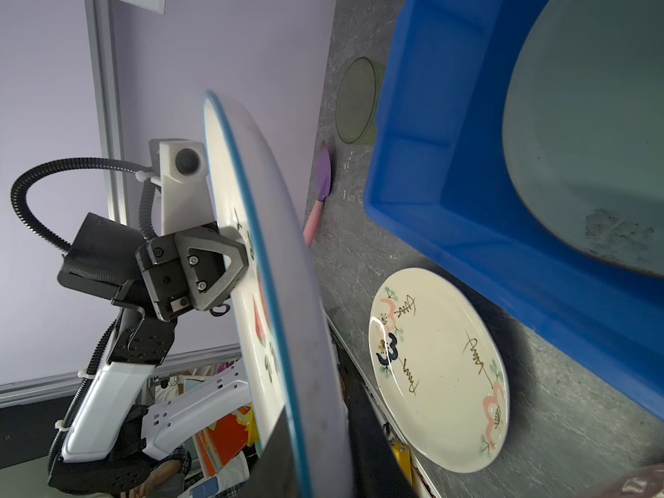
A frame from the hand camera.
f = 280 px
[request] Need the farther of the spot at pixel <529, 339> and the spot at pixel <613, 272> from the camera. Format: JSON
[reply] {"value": "spot at pixel <529, 339>"}
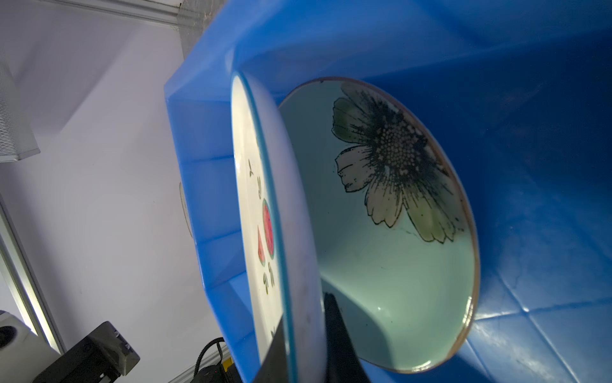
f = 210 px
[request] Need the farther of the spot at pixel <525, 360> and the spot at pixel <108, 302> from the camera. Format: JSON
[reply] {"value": "spot at pixel <108, 302>"}
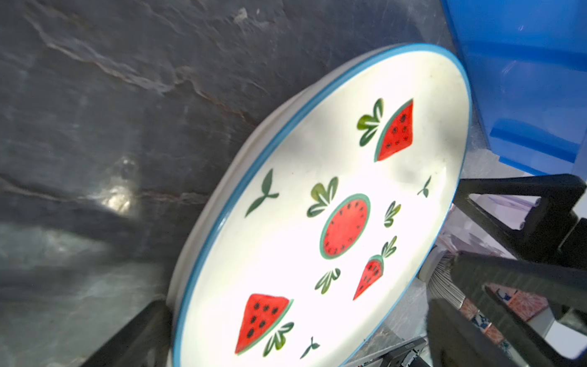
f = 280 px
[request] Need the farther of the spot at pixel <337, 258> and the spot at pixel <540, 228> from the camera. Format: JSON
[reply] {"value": "spot at pixel <540, 228>"}
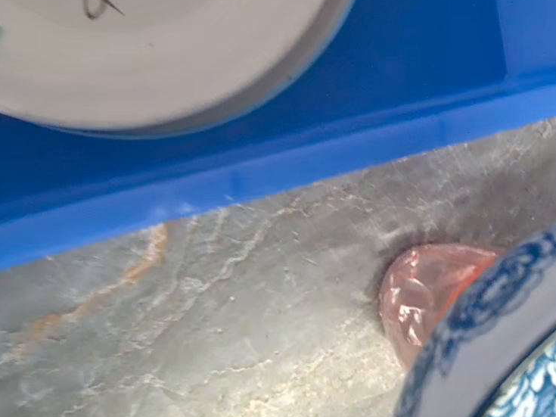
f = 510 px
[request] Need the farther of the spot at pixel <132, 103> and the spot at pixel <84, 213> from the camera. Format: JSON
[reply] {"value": "spot at pixel <132, 103>"}
